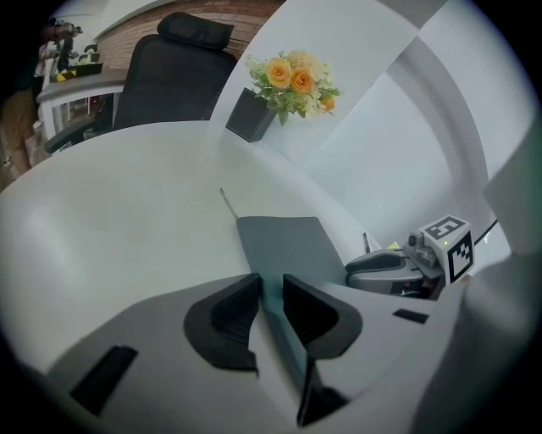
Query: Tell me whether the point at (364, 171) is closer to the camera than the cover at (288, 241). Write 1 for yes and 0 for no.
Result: 0
